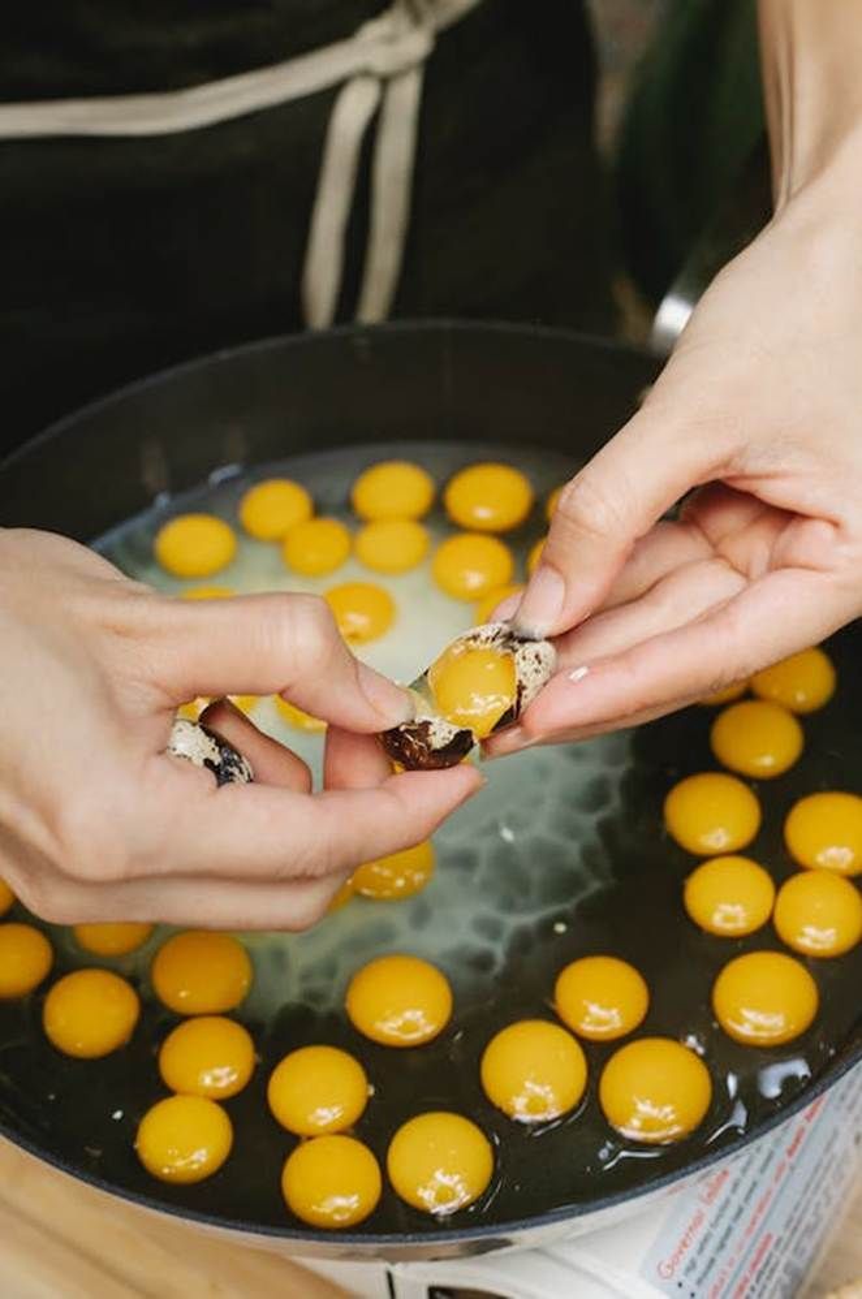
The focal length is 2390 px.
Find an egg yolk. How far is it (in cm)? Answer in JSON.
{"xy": [655, 1091], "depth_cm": 57.4}
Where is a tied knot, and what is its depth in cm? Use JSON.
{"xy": [395, 44], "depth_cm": 70.2}
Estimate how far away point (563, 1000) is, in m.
0.59
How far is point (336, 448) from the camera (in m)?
0.72
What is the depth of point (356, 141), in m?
0.71
